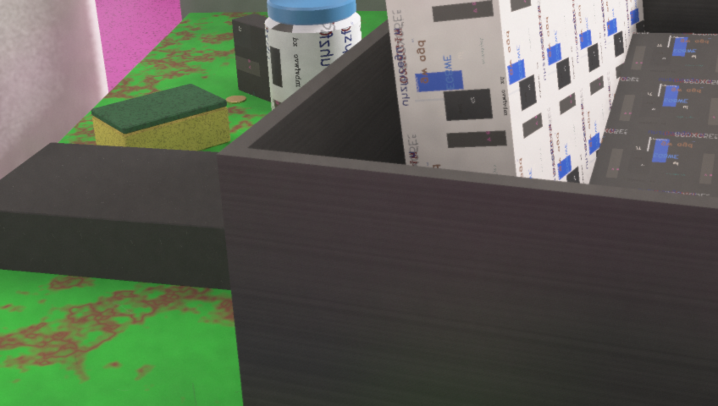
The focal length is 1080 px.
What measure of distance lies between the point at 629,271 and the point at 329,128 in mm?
209

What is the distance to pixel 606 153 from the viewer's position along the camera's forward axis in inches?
26.33

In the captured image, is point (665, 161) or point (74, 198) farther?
point (74, 198)

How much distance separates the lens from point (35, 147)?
1261mm

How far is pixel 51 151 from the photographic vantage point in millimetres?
845

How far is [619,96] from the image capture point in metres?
0.706

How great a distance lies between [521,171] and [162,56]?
2.524ft

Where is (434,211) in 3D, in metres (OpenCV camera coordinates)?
(0.033, 0.004, 0.468)

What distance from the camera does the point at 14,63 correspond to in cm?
120.6

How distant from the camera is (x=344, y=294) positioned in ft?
1.650

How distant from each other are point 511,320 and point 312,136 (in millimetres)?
160

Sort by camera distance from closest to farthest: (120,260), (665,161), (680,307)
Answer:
(680,307) → (665,161) → (120,260)

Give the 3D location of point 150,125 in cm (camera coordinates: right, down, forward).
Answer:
(-17.8, -6.6, 92.0)

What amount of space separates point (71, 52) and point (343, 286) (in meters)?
0.961

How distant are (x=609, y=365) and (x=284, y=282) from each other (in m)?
0.155

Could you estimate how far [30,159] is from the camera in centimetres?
83.2

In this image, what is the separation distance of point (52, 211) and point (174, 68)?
476 mm

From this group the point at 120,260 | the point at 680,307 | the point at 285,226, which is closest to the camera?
the point at 680,307

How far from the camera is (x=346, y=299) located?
50.4 cm

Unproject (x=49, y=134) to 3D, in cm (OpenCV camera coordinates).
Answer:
(-37.4, -8.2, 130.1)

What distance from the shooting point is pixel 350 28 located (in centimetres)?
90.3

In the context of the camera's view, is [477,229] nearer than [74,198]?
Yes

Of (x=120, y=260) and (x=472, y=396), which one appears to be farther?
(x=120, y=260)
